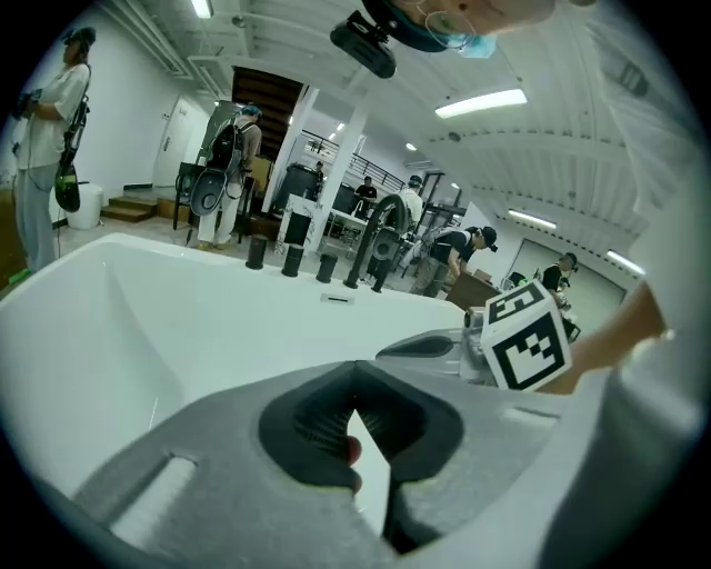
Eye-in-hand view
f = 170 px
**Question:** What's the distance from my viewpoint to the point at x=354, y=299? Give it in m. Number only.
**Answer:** 0.532

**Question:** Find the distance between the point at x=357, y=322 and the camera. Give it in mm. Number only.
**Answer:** 555

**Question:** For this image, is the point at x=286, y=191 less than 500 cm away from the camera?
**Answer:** Yes.

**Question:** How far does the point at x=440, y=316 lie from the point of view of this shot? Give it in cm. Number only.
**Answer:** 76.0

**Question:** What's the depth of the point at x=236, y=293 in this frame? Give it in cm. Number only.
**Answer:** 38.4

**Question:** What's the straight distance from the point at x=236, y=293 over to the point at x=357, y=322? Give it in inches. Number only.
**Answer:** 14.8

